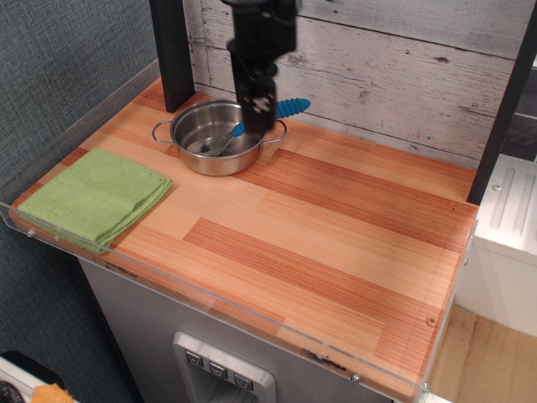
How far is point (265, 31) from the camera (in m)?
0.387
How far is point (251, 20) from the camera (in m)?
0.380
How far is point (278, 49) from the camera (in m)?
0.398
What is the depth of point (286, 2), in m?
0.375
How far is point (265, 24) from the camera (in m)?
0.384
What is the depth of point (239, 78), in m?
0.456
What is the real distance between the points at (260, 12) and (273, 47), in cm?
3.0
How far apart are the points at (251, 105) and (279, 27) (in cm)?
6.2
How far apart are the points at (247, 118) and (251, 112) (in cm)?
0.9
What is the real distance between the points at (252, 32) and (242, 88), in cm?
4.3
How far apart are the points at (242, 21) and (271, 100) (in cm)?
6.2
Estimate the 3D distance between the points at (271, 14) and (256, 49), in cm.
2.9
